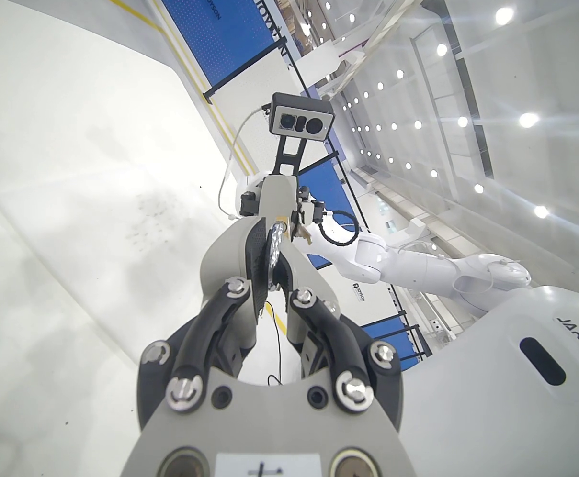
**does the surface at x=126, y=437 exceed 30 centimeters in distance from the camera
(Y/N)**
N.

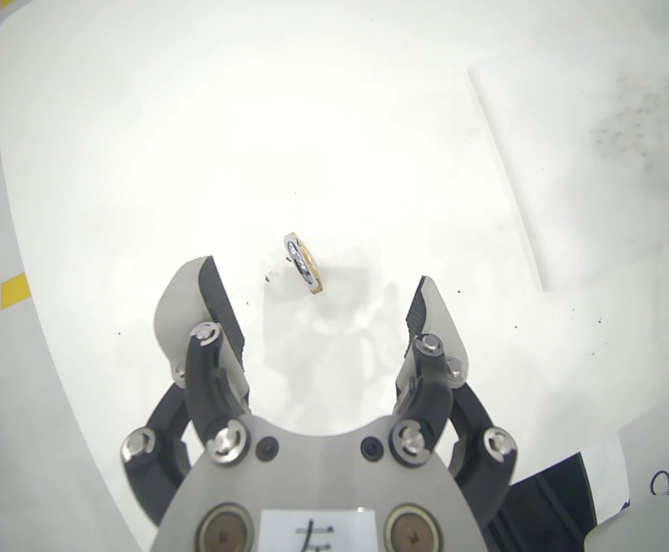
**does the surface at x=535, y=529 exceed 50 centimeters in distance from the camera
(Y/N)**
N.

